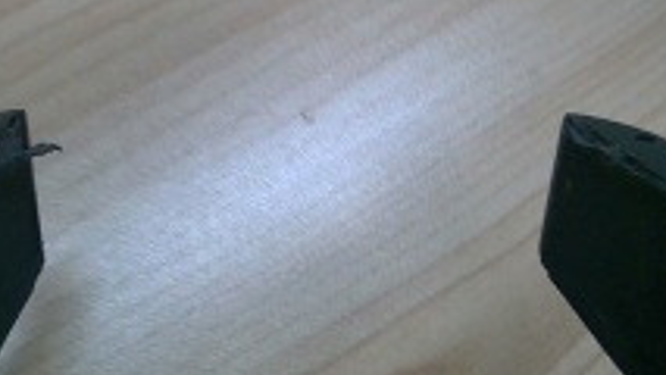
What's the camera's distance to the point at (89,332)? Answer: approx. 11.2 cm
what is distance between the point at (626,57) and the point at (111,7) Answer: approx. 12.2 cm
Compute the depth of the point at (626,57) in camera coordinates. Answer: approx. 17.2 cm
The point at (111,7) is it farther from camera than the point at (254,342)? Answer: yes
